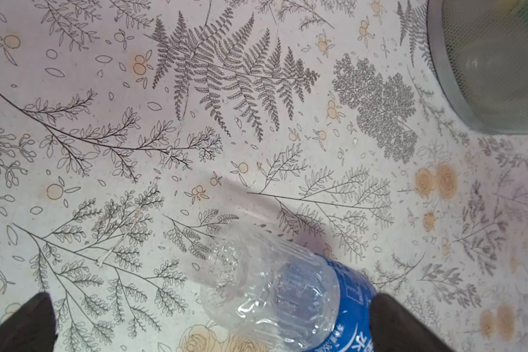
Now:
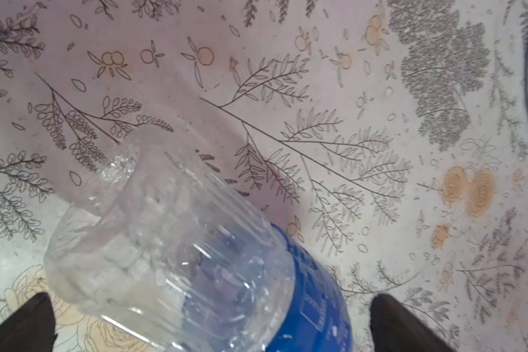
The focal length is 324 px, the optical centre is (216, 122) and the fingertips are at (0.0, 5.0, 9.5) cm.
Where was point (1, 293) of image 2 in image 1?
[174, 351]
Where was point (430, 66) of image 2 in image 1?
[375, 114]
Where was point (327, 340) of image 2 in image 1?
[367, 308]
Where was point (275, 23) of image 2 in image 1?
[274, 132]
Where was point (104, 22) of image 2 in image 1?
[188, 173]
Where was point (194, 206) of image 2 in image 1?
[276, 257]
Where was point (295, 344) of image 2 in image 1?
[351, 315]
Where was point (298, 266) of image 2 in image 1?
[337, 271]
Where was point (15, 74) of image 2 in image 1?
[154, 219]
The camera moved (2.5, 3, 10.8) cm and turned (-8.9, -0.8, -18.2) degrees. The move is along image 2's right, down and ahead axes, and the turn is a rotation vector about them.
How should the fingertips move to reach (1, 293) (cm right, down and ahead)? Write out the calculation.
Match in image 1: (174, 351)
Lens distortion: small
Without the rotation = (174, 351) rotated by (8.9, 0.8, 18.2) degrees = (126, 262)
Parallax in x = 126 - 1 = 125 px
Pixels from centre = 126 - 216 = -90 px
Depth = (focal length × move right - pixels from centre × move ahead) / parallax = (324 × 2.5 - (-90) × 10.8) / 125 = (810 - (-972)) / 125 = 1782 / 125 = 14.3 cm
Right of the camera ≈ -9.5 cm
Down from the camera ≈ 7.0 cm
From the fingertips = (right, down, depth) - fingertips = (-9.5, 7.0, 14.3) - (0.0, 5.0, 9.5) = (-9.5, 2.0, 4.8) cm
Is that point where the fingertips would close? no
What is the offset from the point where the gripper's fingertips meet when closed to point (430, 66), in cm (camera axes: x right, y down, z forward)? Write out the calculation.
Match in image 1: (375, 114)
Lens distortion: small
Without the rotation = (375, 114) rotated by (8.9, 0.8, 18.2) degrees = (384, 115)
Parallax in y = 115 - 66 = 49 px
Pixels from centre = 115 - 122 = -7 px
Depth = (focal length × move down - pixels from centre × move ahead) / parallax = (324 × 3 - (-7) × 10.8) / 49 = (972 - (-75.6)) / 49 = 1047.6 / 49 = 21.4 cm
Right of the camera ≈ 14.2 cm
Down from the camera ≈ -3.5 cm
From the fingertips = (right, down, depth) - fingertips = (14.2, -3.5, 21.4) - (0.0, 5.0, 9.5) = (14.2, -8.5, 11.9) cm
Is that point where the fingertips would close? no
